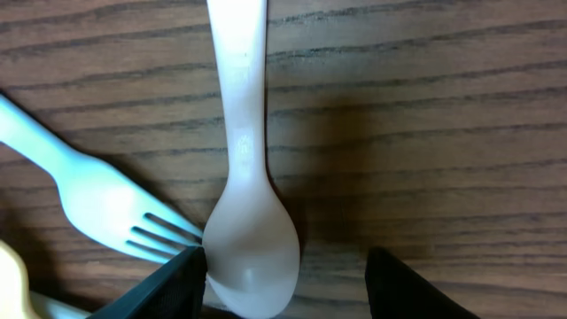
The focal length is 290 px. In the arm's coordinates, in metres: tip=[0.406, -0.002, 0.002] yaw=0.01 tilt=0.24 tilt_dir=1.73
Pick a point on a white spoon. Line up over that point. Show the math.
White spoon: at (251, 243)
Going straight down, the gripper lands at: (280, 256)
Gap right in the image ≈ -0.010 m
Gap up in the image ≈ 0.005 m
Image right, in the arm's axes = (cos(yaw), sin(yaw)) = (cos(0.01), sin(0.01)) = (1.000, 0.010)
Image up, in the arm's axes = (-sin(yaw), cos(yaw)) = (-0.010, 1.000)
Move = gap right * image right + gap up * image up = -0.010 * (1.000, 0.010) + 0.005 * (-0.010, 1.000) = (-0.010, 0.005) m
New position = tip + move = (0.406, -0.002) + (-0.010, 0.005) = (0.396, 0.003) m
Distance to move = sqrt((-0.010)^2 + 0.005^2) = 0.011 m
Already lined up (within 0.02 m)? 0.011 < 0.02, so yes
